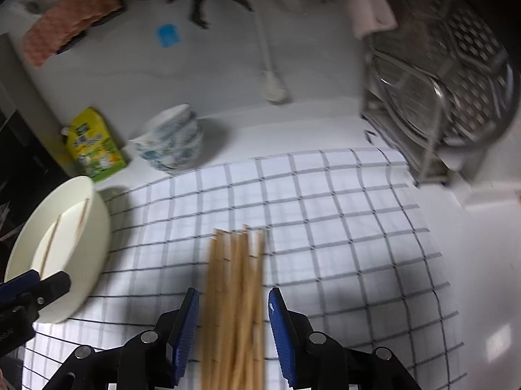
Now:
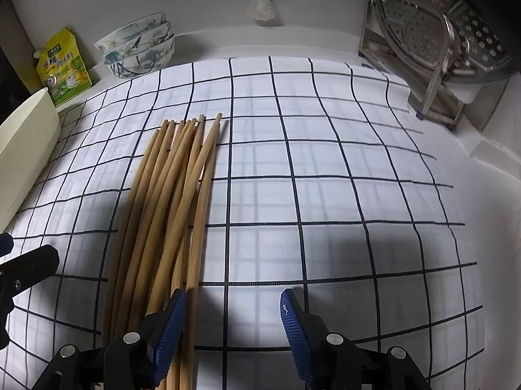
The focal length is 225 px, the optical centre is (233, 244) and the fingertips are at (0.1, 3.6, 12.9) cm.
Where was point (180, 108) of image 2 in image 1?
[224, 214]
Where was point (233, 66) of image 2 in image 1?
[261, 167]
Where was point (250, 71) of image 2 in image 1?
[275, 172]
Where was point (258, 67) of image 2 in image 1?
[281, 167]
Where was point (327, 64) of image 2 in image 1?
[337, 157]
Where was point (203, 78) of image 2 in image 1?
[237, 181]
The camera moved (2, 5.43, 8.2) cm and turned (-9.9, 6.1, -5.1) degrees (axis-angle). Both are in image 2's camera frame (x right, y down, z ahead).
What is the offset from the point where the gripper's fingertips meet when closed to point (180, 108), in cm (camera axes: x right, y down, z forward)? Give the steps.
In image 1: (224, 214)
Lens distortion: too large to triangulate
Depth by eye ≈ 20.6 cm
Right of the camera ≈ -5.7 cm
Down from the camera ≈ -14.7 cm
From the fingertips = (right, down, depth) − fingertips = (-5.7, -14.7, 20.6) − (0.1, 3.6, 12.9) = (-5.8, -18.3, 7.7) cm
If I closed now, would that point be between the fingertips? no
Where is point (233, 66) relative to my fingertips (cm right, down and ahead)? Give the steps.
In image 1: (261, 167)
Lens distortion: too large to triangulate
Depth by eye ≈ 20.1 cm
Right of the camera ≈ 0.0 cm
Down from the camera ≈ -20.9 cm
From the fingertips = (right, down, depth) − fingertips = (0.0, -20.9, 20.1) − (0.1, 3.6, 12.9) = (-0.1, -24.5, 7.2) cm
If I closed now, would that point be between the fingertips? no
